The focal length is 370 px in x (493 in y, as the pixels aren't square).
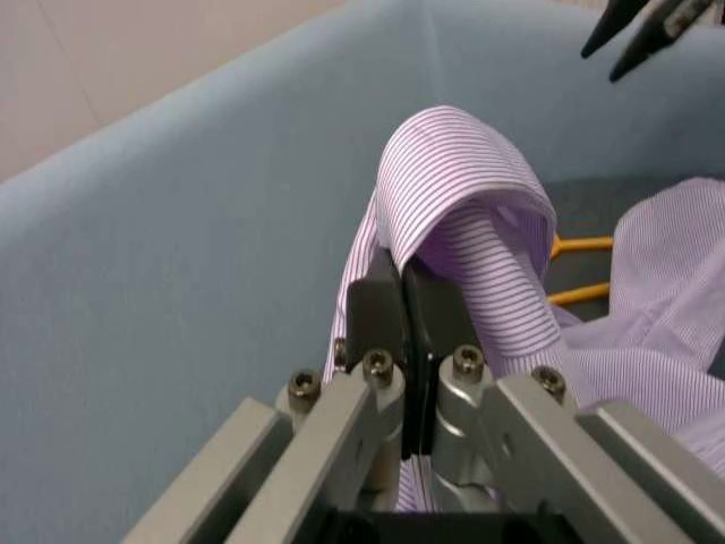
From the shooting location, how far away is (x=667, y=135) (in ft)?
1.884

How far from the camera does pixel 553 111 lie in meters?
0.672

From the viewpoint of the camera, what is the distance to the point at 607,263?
48.7 centimetres

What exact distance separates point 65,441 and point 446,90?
0.774m

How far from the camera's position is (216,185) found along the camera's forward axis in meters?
0.505

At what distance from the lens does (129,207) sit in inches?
17.35

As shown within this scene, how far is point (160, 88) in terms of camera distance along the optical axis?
575mm

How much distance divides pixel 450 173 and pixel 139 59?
0.597m

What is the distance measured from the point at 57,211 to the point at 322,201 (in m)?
0.348

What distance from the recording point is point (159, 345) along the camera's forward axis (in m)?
0.467

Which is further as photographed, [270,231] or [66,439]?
[270,231]

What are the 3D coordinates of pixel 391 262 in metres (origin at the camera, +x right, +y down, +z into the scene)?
(0.012, -0.002, 0.131)

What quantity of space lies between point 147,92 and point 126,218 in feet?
0.677

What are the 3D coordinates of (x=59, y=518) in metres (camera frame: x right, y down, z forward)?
(-0.331, 0.206, 0.410)

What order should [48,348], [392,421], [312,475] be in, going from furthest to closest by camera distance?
[48,348]
[392,421]
[312,475]

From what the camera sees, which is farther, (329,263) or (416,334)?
(329,263)

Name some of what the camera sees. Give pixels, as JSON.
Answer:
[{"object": "shirt", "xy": [476, 227]}]

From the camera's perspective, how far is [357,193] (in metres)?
0.667
